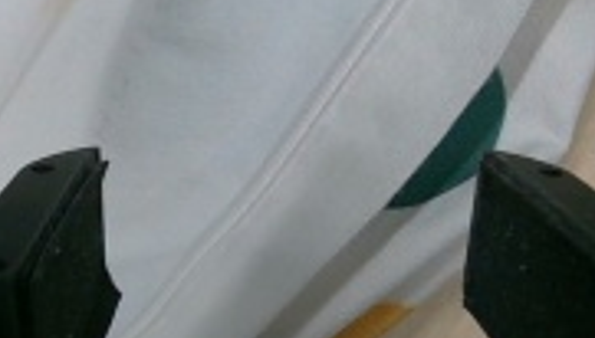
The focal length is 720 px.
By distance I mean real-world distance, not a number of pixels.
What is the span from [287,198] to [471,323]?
2.39 inches

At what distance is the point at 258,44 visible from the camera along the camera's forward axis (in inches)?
6.66

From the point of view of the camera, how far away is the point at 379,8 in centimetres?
16.7

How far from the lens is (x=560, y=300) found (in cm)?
8.6

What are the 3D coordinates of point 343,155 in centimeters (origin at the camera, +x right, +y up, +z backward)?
(1.0, 0.3, -15.5)

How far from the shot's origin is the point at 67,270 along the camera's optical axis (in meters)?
0.085

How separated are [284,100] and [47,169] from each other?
0.078 m

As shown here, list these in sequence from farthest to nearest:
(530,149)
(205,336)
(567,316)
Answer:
(530,149)
(205,336)
(567,316)

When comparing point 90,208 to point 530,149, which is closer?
point 90,208

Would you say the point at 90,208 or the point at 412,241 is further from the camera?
the point at 412,241

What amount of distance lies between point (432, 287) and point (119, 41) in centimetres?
9.7

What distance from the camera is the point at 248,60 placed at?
169 millimetres

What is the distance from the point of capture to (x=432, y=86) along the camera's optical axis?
6.10 inches

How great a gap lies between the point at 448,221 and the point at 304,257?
3.5cm

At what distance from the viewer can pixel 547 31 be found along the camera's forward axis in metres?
0.171

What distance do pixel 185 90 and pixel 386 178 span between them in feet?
0.174

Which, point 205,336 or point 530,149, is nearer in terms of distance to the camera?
point 205,336

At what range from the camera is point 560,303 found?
86 mm

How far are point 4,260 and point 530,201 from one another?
64 millimetres

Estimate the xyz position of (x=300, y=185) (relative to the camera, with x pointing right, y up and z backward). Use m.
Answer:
(0.000, -0.004, -0.156)

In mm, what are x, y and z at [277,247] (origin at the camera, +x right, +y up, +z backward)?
(-4, -17, -151)

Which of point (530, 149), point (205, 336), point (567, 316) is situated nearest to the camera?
point (567, 316)

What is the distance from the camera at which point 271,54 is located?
16.9 cm
